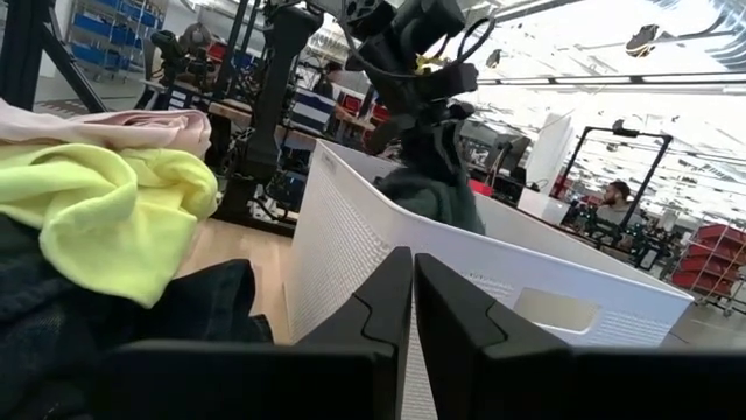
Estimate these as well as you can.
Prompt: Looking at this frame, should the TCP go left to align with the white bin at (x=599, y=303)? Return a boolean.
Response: false

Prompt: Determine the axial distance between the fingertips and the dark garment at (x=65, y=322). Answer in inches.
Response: approximately 1.7 inches

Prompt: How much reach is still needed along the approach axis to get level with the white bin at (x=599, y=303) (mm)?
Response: approximately 134 millimetres

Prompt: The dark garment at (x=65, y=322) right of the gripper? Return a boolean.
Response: false

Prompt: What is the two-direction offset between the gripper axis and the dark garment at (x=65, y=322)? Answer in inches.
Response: 5.9 inches left, then 2.1 inches down

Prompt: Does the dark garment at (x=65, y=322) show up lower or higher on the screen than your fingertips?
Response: lower

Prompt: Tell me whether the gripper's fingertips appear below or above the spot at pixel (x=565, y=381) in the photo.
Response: above

